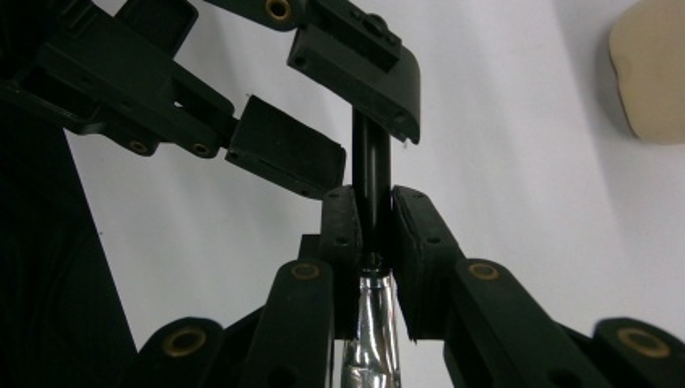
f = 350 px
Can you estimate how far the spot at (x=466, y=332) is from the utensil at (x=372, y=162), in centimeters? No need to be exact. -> 4
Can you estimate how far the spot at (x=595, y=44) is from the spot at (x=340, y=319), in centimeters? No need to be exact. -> 23
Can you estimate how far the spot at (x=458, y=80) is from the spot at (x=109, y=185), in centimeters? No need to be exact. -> 21
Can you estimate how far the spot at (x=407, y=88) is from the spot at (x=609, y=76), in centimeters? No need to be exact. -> 20
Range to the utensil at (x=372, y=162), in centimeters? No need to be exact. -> 9
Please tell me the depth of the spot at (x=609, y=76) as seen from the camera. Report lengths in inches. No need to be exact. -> 8
